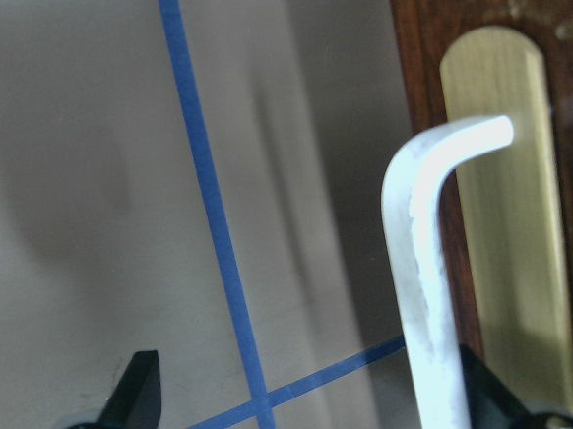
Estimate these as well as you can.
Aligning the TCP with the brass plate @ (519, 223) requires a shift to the right.
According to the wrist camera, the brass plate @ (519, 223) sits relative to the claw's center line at 2.0 in up.
